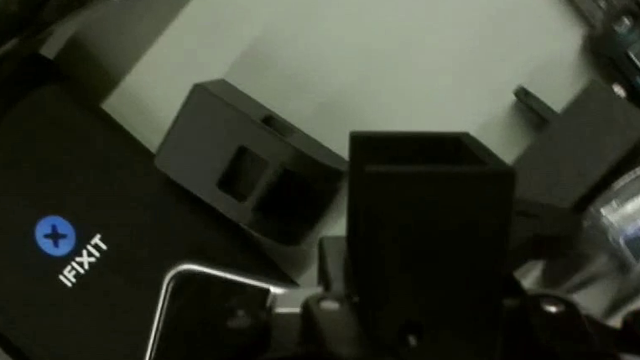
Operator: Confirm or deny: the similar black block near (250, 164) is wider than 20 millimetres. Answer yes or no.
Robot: Yes.
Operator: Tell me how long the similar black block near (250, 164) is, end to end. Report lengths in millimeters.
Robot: Approximately 83 millimetres.
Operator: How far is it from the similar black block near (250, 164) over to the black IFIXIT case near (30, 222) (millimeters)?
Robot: Approximately 121 millimetres.
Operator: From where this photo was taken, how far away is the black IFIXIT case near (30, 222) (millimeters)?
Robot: Approximately 313 millimetres.
